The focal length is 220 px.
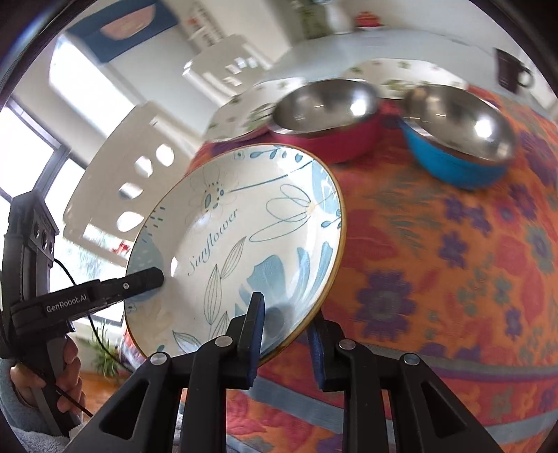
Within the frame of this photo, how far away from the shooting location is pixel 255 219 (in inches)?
7.25

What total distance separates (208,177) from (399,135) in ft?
0.755

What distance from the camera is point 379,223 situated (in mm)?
177

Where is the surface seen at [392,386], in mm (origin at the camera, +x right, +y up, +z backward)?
(42, -53, -60)

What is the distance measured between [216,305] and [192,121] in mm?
1076

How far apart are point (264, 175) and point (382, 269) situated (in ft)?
0.425

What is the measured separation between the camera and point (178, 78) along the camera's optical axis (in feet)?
2.429

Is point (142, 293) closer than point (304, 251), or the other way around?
point (304, 251)

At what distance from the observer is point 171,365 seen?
0.213 feet

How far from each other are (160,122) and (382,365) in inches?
22.56

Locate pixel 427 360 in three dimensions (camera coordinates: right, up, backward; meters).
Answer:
(0.109, -0.084, -0.115)

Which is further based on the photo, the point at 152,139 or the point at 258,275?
the point at 152,139

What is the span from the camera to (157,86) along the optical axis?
26.28 inches

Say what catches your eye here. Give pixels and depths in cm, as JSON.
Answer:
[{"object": "cloth", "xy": [453, 261], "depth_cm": 13.4}, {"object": "plate", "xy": [244, 244], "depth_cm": 18.0}]

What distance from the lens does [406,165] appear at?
18.7 cm

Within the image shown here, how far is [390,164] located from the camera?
195 mm

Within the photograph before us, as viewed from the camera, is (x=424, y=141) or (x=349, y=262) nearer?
(x=424, y=141)

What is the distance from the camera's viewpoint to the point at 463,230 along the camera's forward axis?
0.453ft
